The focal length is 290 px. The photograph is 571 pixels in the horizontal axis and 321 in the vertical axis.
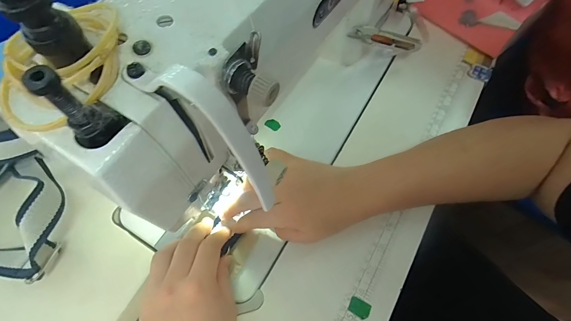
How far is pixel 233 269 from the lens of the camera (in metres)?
0.295

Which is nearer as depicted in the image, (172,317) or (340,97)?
(172,317)

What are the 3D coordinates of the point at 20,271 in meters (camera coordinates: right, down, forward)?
(-0.255, 0.107, 0.280)

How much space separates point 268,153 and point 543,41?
463 mm

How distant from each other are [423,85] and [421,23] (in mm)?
123

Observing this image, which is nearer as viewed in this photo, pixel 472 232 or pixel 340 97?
pixel 340 97

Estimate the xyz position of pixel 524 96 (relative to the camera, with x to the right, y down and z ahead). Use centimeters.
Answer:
(40.2, -10.8, 48.9)

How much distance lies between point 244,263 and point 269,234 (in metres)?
0.038

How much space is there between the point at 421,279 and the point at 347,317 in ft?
0.881

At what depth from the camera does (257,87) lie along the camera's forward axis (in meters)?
0.127

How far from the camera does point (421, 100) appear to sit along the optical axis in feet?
1.277

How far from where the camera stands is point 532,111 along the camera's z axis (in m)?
0.490

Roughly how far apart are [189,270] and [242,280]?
72 mm

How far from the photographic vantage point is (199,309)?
0.726 ft

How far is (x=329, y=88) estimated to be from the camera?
420mm

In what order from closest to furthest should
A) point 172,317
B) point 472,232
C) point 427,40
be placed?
point 172,317, point 427,40, point 472,232

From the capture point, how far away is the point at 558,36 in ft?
1.287

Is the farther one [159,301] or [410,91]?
[410,91]

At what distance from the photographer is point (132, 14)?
5.48 inches

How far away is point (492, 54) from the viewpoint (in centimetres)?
41.1

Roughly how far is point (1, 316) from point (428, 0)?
0.655 meters

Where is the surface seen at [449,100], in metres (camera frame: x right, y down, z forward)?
(0.221, -0.081, 0.392)

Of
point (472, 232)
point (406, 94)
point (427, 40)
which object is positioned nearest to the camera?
point (406, 94)
